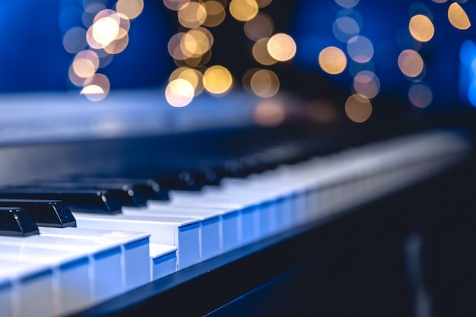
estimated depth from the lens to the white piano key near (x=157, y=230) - 17 in
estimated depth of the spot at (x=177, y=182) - 22 in
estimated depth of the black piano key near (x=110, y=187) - 19 in
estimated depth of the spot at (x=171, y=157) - 26 in
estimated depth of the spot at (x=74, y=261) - 14 in
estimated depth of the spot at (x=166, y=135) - 25 in
